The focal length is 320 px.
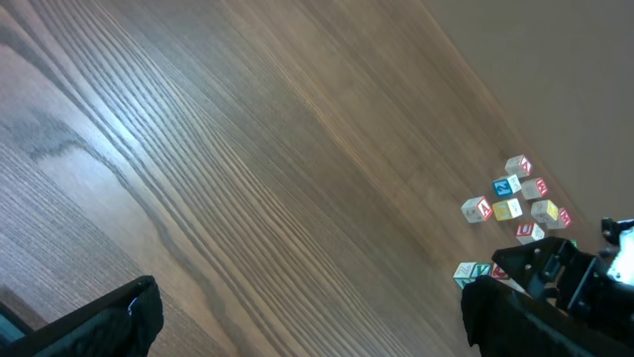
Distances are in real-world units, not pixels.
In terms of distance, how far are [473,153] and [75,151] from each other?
57.3cm

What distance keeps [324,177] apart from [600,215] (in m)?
0.643

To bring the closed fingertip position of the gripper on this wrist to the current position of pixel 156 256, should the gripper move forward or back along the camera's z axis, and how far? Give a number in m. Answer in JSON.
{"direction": "forward", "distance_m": 0.213}

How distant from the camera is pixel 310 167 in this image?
1.351 ft

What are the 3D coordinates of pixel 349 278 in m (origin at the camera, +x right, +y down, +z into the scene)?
(0.038, 0.122, 0.395)

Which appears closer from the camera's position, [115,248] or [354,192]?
[115,248]

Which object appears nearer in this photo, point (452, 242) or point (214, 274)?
point (214, 274)

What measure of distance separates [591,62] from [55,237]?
2.483 ft

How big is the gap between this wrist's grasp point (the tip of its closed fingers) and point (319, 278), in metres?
0.294

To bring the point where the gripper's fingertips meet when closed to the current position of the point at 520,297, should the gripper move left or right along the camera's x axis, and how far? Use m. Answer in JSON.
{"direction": "right", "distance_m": 0.050}

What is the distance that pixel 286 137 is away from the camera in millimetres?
407

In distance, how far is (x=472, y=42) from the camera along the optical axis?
61.4cm

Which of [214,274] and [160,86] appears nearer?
[214,274]

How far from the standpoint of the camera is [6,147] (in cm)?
27.8

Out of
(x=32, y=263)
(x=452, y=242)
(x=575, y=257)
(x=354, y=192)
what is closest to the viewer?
(x=32, y=263)

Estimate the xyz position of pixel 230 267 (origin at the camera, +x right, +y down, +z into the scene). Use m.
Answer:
(-0.092, 0.092, 0.337)

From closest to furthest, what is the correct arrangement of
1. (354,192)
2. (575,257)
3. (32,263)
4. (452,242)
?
(32,263) < (575,257) < (354,192) < (452,242)

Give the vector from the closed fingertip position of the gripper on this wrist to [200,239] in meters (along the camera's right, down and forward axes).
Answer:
(-0.120, 0.028, 0.235)

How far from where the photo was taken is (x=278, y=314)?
34.6cm

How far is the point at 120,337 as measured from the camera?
7.7 centimetres

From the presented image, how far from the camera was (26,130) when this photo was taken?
0.287 metres

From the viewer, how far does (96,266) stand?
285mm

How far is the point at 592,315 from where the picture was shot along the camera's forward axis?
30.6 centimetres

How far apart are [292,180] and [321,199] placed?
0.145 ft

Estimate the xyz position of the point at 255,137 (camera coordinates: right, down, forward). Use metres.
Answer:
(-0.076, -0.050, 0.387)

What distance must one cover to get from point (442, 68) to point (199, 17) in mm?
428
